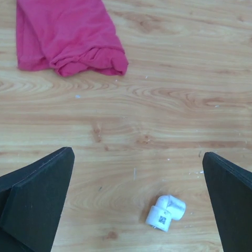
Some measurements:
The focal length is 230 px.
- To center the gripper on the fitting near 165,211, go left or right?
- right
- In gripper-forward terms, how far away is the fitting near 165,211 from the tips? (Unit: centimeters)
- roughly 4.6 centimeters
